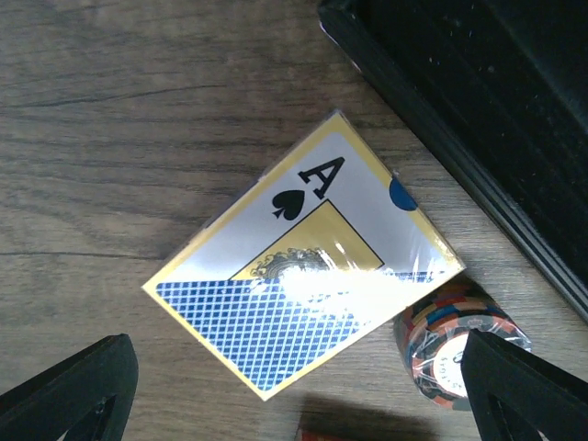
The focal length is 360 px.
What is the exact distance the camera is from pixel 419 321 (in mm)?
124

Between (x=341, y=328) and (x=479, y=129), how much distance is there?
8.0cm

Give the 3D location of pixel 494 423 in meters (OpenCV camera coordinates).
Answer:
(0.044, 0.045, 0.080)

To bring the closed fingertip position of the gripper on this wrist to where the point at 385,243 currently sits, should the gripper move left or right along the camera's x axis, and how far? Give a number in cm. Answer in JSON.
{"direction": "right", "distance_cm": 2.7}

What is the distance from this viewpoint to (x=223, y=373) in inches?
6.30

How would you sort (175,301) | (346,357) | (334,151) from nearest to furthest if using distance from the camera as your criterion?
(334,151), (175,301), (346,357)

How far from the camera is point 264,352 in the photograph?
131 millimetres

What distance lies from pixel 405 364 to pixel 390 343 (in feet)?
0.062

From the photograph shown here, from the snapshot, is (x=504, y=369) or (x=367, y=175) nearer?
(x=504, y=369)

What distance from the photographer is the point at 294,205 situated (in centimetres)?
11.2

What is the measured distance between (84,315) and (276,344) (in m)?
0.089

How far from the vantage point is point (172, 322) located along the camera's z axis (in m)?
0.153

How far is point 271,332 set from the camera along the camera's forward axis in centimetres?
12.8

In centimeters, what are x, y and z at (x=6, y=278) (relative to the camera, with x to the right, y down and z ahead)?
(-12.5, 2.4, 15.3)

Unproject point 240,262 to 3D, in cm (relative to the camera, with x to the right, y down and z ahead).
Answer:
(-1.9, 1.3, 12.0)

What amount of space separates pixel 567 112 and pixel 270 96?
93 mm

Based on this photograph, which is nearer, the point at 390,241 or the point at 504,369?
the point at 504,369

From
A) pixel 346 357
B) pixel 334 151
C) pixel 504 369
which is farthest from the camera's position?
pixel 346 357

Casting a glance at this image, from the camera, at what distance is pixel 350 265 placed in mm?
118

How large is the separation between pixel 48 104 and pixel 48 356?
0.372 feet

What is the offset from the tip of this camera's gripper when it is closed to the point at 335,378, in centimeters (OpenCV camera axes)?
(1.6, 3.3, 6.1)

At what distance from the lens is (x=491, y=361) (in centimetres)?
8.1

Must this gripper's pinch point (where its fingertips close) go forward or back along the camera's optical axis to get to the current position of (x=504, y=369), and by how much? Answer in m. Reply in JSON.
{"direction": "back", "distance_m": 0.019}

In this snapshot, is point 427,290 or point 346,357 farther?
point 346,357

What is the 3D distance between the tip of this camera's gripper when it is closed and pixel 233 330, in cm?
4.1

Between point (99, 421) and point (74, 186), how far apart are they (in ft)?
0.299

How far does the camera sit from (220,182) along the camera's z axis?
0.433 ft
